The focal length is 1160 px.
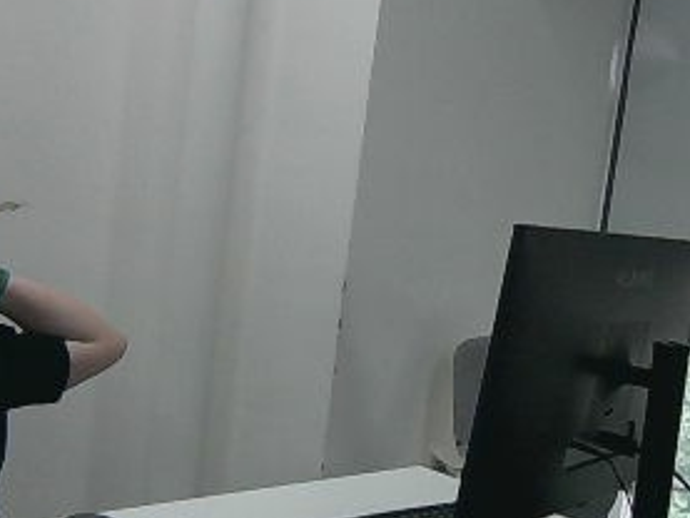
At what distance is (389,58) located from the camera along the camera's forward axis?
1978mm

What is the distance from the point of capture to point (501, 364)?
1038 mm

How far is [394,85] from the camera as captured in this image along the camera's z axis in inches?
78.44

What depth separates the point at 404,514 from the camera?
4.146 ft

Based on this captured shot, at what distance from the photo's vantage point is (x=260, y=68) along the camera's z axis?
2.184 m

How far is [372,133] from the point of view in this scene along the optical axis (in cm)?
197.2

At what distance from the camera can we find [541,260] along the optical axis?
1065 mm

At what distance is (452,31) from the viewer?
6.746ft
